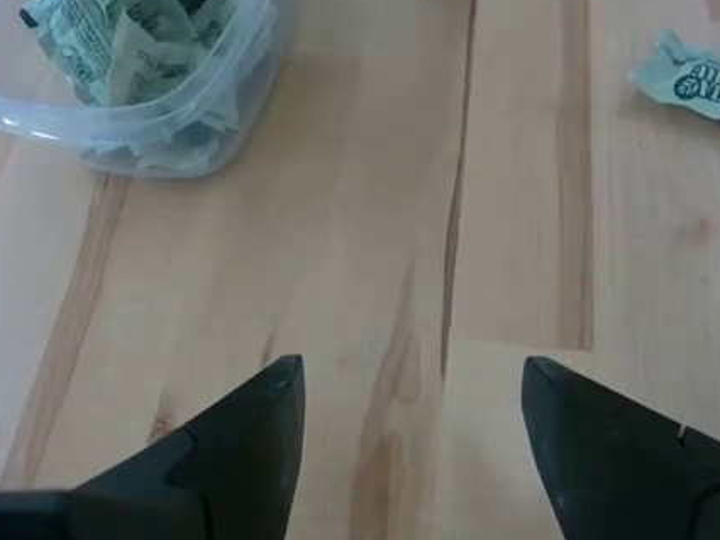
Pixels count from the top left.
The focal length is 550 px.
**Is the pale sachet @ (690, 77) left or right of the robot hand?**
Right

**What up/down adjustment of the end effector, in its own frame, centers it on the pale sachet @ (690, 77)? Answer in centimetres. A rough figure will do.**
6 centimetres up

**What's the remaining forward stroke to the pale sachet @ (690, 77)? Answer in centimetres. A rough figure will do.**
11 centimetres

